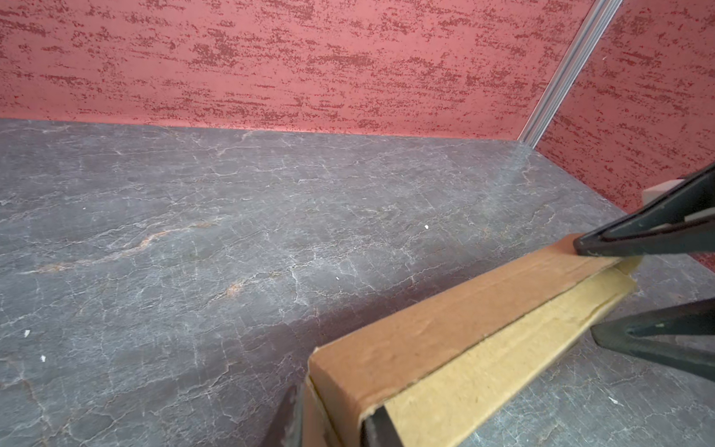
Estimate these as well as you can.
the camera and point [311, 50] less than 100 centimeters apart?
yes
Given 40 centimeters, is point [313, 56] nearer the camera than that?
no
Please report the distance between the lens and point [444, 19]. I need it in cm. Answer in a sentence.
It's roughly 57.9 centimeters from the lens.
